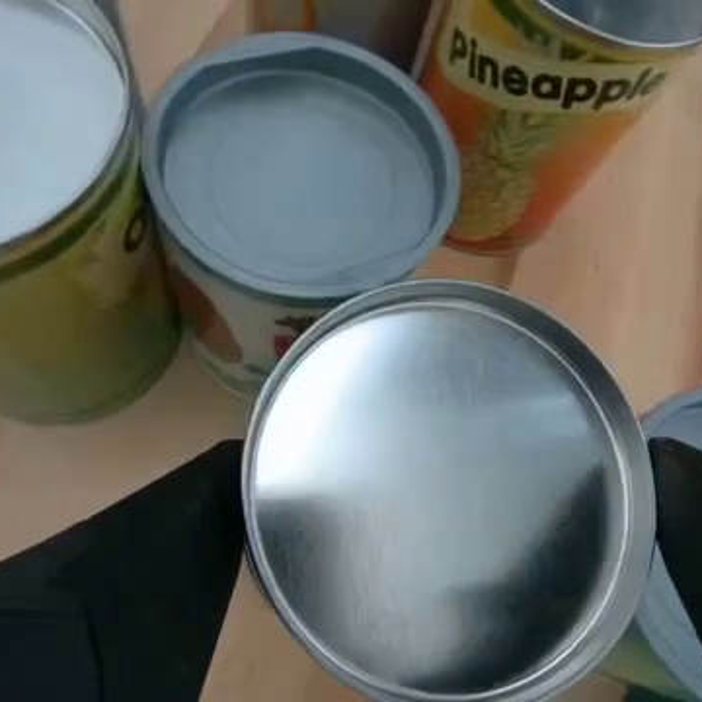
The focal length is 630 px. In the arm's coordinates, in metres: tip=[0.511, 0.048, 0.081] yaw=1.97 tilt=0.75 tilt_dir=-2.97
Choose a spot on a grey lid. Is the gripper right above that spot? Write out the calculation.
Grey lid: at (449, 498)
Going straight down, the gripper lands at: (456, 463)
Gap right in the picture ≈ -0.003 m
Gap up in the picture ≈ -0.006 m
Picture right, in the arm's axes = (cos(yaw), sin(yaw)) = (cos(1.97), sin(1.97)) = (-0.389, 0.921)
Picture up, in the arm's axes = (-sin(yaw), cos(yaw)) = (-0.921, -0.389)
Move = gap right × picture right + gap up × picture up = -0.003 × (-0.389, 0.921) + (-0.006) × (-0.921, -0.389) = (0.007, 0.000) m
New position = tip + move = (0.511, 0.048) + (0.007, 0.000) = (0.518, 0.048) m
Distance to move = √(0.007² + 0.000²) = 0.007 m
Lined up (within 0.02 m)? 0.007 < 0.02, so yes
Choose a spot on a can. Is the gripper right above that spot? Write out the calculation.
Can: at (545, 75)
Going straight down, the gripper lands at: (456, 463)
Gap right in the picture ≈ 0.026 m
Gap up in the picture ≈ 0.094 m
Picture right, in the arm's axes = (cos(yaw), sin(yaw)) = (cos(1.97), sin(1.97)) = (-0.389, 0.921)
Picture up, in the arm's axes = (-sin(yaw), cos(yaw)) = (-0.921, -0.389)
Move = gap right × picture right + gap up × picture up = 0.026 × (-0.389, 0.921) + 0.094 × (-0.921, -0.389) = (-0.097, -0.013) m
New position = tip + move = (0.511, 0.048) + (-0.097, -0.013) = (0.414, 0.035) m
Distance to move = √((-0.097)² + (-0.013)²) = 0.098 m
Lined up (within 0.02 m)? 0.098 ≥ 0.02, so no
